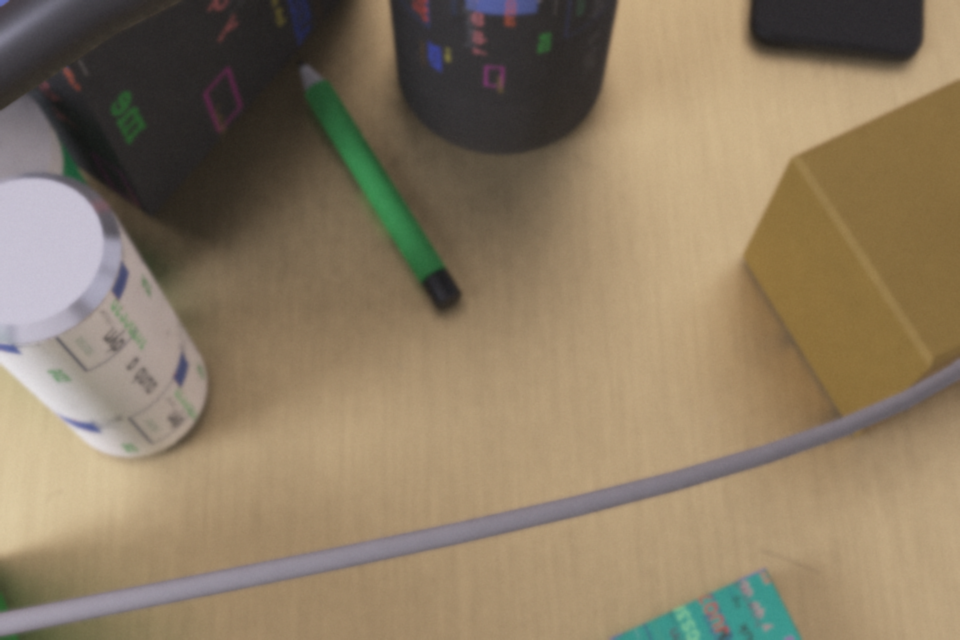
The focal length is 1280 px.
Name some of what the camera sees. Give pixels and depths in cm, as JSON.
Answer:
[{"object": "marker", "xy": [380, 190], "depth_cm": 50.3}]

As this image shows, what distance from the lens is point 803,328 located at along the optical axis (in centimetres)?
48.0

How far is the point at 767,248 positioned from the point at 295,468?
0.637ft

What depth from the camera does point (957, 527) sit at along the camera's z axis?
1.539ft

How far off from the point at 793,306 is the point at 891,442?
6.3 cm

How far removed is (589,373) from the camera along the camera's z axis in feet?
1.605

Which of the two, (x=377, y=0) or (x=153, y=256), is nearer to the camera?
(x=153, y=256)

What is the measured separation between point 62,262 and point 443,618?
0.188 metres

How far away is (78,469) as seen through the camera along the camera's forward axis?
0.475 m

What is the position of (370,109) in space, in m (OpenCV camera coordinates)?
(-0.045, -0.087, 0.529)

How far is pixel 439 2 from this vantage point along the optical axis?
433 mm

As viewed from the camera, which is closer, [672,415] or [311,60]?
[672,415]

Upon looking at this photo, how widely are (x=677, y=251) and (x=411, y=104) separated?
124mm

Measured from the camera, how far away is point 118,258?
363 millimetres

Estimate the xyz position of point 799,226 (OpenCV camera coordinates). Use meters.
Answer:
(0.111, -0.032, 0.444)

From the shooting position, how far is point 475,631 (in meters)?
0.455

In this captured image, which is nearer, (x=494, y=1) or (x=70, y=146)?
(x=494, y=1)

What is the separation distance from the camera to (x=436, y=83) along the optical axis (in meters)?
0.485
